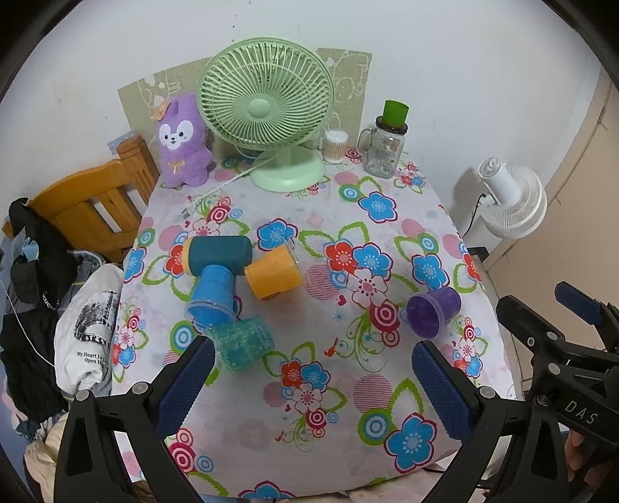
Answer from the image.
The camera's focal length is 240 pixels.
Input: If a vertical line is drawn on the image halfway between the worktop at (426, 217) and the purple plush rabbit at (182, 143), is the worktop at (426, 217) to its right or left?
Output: right
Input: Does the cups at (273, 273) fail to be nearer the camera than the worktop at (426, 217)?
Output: no
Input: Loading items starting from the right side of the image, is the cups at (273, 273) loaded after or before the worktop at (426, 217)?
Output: after
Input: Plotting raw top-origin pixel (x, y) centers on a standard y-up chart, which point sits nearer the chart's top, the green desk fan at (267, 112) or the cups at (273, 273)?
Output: the cups
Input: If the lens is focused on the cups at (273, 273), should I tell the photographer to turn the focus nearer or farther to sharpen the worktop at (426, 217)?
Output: farther
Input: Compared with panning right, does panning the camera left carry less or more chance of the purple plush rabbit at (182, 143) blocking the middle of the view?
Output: more
